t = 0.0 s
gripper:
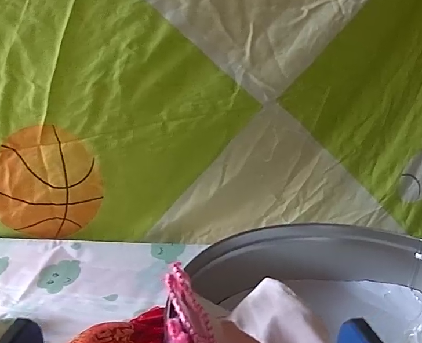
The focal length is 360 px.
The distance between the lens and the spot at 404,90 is 383 mm.
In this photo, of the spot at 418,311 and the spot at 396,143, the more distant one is the spot at 396,143.
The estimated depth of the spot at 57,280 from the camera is 329 mm.
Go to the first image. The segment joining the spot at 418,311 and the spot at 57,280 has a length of 360 mm.
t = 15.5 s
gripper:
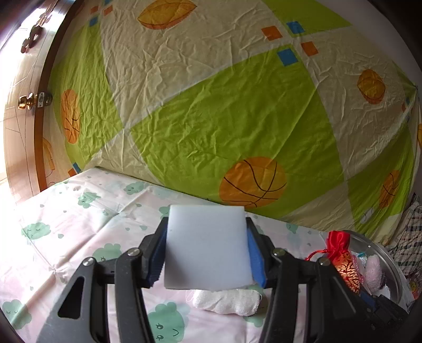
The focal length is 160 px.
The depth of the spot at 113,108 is 313 mm.
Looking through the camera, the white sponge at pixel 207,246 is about 92 mm away.
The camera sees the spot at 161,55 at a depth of 259 mm.
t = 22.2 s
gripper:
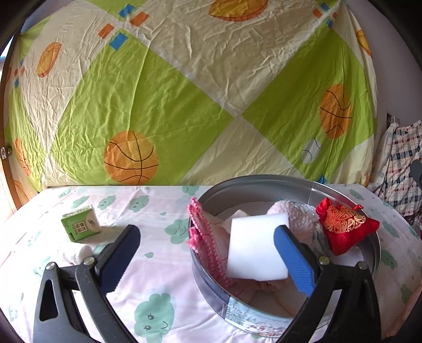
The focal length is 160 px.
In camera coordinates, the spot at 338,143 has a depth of 342 mm.
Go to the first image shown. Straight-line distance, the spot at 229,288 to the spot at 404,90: 316 mm.
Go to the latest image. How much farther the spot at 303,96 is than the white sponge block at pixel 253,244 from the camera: 183 mm.
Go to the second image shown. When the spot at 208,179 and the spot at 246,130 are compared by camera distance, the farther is the spot at 208,179.
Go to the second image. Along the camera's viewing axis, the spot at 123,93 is 296 mm out.
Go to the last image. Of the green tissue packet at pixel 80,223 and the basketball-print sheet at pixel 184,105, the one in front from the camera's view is the green tissue packet.
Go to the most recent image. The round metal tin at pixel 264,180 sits 294 mm from the camera.
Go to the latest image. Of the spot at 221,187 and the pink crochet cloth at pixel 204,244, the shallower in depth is the pink crochet cloth at pixel 204,244.
